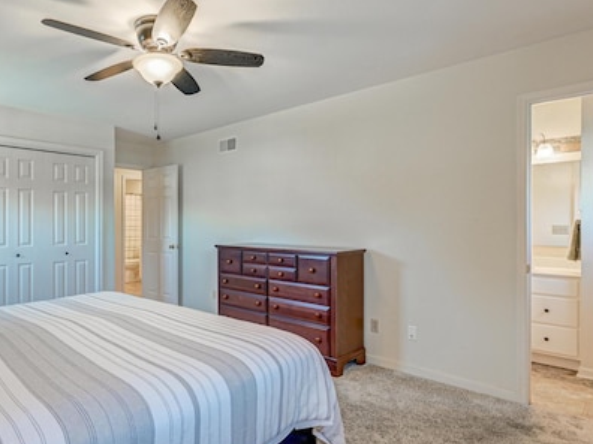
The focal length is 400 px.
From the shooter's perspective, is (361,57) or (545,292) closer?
(361,57)

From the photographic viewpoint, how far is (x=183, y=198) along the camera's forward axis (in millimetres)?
5290

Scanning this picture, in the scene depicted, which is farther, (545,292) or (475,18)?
(545,292)

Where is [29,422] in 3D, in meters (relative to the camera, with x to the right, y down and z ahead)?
(-0.69, 0.52, 0.89)

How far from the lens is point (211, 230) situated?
4.98m

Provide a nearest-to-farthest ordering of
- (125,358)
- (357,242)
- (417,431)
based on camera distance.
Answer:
1. (125,358)
2. (417,431)
3. (357,242)

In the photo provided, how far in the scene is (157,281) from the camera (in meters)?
5.46

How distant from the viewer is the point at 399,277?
11.7 feet

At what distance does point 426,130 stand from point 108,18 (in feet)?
8.16

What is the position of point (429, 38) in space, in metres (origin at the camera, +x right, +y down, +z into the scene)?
(0.82, -1.18, 2.89)

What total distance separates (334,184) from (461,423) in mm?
2227

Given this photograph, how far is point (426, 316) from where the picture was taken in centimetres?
343

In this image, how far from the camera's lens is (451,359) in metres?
3.29

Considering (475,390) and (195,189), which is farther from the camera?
(195,189)

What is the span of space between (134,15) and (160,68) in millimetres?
371

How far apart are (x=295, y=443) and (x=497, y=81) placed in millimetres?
2852

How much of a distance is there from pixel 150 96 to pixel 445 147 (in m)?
2.61

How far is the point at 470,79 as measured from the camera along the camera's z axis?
10.9 feet

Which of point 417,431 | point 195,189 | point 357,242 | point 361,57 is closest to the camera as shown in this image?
point 417,431

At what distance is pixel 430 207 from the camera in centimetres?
346

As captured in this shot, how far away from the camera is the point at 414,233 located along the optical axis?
3.53 meters

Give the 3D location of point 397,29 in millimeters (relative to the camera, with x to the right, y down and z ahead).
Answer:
(587, -1183, 2727)

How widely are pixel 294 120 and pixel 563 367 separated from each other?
335cm
